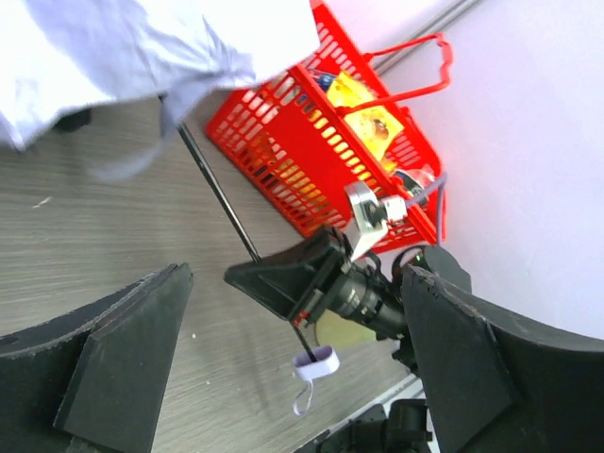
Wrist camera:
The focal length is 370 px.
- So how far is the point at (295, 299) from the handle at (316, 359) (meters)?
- I get 0.10 m.
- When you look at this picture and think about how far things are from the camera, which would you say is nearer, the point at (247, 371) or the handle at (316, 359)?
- The handle at (316, 359) sits closer.
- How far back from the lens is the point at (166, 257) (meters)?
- 0.50 m, roughly.
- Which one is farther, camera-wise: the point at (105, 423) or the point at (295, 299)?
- The point at (295, 299), it's more distant.
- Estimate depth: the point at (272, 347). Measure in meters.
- I'd say 0.57 m.
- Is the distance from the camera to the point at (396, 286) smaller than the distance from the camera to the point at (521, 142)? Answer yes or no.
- Yes
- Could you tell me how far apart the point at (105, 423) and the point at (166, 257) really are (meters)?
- Best guess: 0.44 m.
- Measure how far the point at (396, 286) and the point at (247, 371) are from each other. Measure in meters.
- I get 0.27 m.
